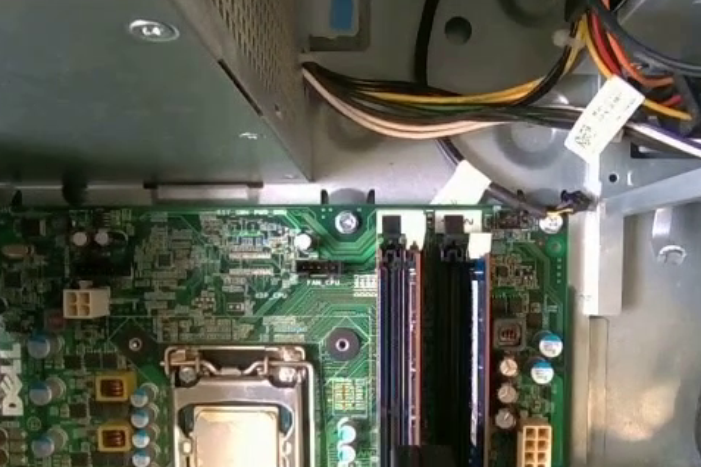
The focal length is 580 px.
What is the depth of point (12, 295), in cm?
20.8
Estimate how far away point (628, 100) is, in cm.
17.5
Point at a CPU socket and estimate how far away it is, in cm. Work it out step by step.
Location: (243, 398)
Endpoints: (174, 438), (315, 434)
Apparent size = √((315 − 174)² + (438 − 434)²) = 141 px
Actual size ≈ 5.1 cm
Depth = focal length × actual size ÷ apparent size = 580 × 5.1 ÷ 141 = 21.0 cm
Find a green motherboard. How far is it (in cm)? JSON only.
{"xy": [166, 373], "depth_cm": 20.5}
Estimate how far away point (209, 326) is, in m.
0.209
